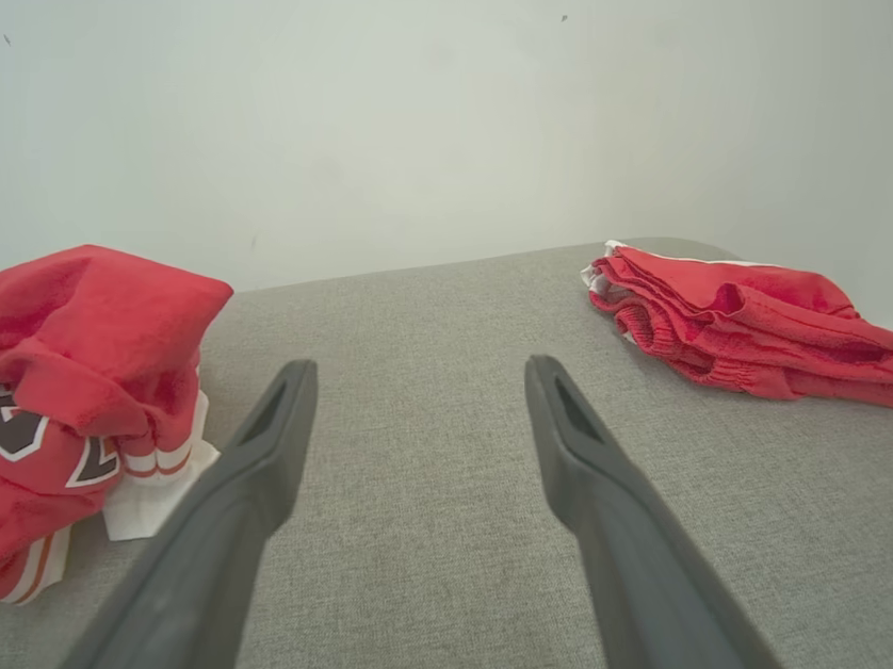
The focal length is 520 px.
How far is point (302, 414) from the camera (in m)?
0.097
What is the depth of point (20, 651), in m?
0.194
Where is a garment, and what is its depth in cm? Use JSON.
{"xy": [66, 385], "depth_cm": 18.5}
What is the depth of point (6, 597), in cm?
18.9
